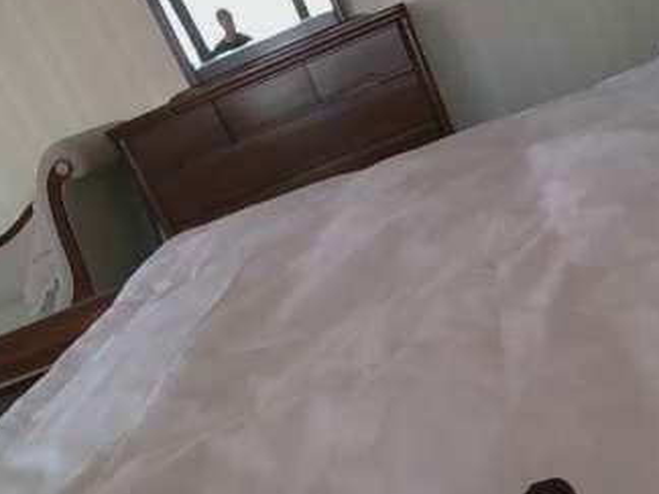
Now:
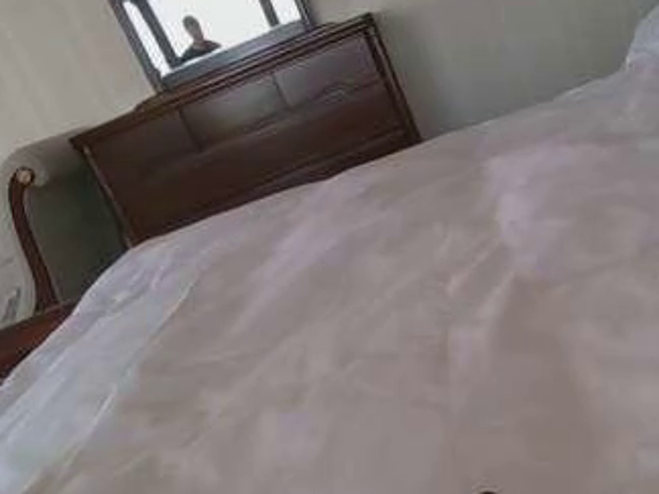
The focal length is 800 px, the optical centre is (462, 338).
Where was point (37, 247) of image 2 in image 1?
[75, 238]
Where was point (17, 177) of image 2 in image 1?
[55, 170]
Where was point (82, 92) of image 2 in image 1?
[117, 85]
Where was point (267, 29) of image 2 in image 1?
[298, 21]
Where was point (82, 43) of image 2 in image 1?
[117, 37]
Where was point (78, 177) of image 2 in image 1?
[114, 170]
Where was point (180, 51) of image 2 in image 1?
[212, 45]
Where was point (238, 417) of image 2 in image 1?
[289, 404]
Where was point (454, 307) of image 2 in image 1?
[505, 295]
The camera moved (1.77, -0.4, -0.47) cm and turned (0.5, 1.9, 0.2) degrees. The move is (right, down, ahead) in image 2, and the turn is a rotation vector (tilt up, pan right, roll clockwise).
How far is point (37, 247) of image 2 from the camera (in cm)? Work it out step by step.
In image 1: (75, 238)
Lens distortion: small
Without the rotation = (75, 238) rotated by (-0.5, -1.9, -0.2) degrees = (42, 245)
Shift in x = 42 - 37 = 5 px, too small to triangulate
Estimated depth ≈ 270.3 cm
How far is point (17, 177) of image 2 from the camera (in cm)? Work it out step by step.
In image 1: (55, 170)
Lens distortion: small
Without the rotation = (55, 170) rotated by (-0.5, -1.9, -0.2) degrees = (21, 176)
Shift in x = 21 - 17 = 4 px, too small to triangulate
Estimated depth ≈ 260.5 cm
